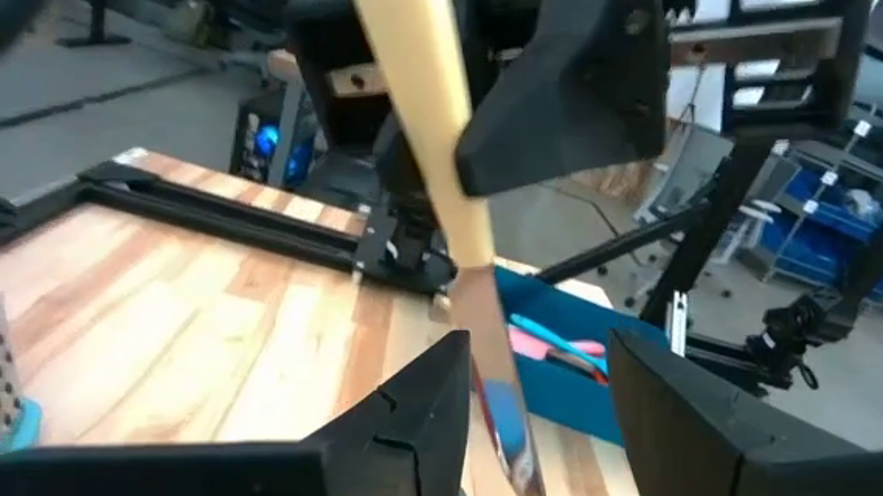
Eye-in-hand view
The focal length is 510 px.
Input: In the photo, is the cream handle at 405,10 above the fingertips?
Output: yes
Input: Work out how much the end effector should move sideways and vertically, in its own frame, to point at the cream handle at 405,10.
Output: 28 millimetres left and 69 millimetres up
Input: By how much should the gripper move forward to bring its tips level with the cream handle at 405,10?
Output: 9 millimetres
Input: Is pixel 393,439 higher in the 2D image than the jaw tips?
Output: no
